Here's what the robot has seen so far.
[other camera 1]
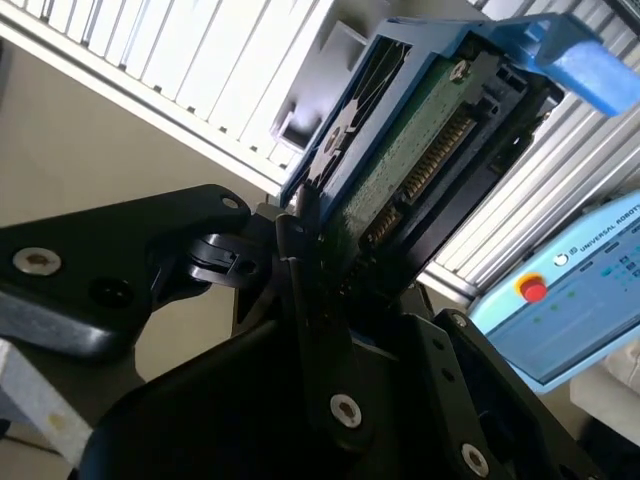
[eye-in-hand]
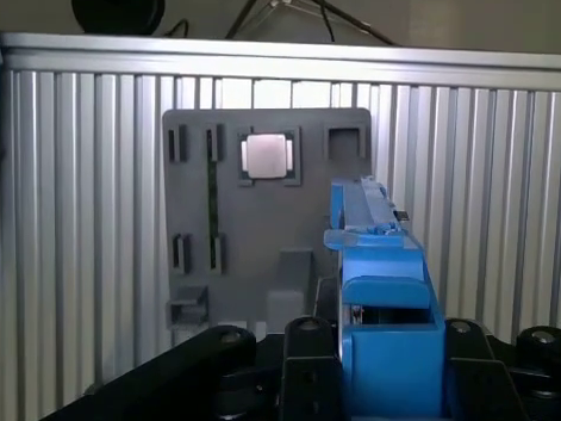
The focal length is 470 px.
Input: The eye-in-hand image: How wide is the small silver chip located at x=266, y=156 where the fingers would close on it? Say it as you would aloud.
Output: Five centimetres
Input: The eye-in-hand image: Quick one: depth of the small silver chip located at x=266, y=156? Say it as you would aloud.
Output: Forty-five centimetres
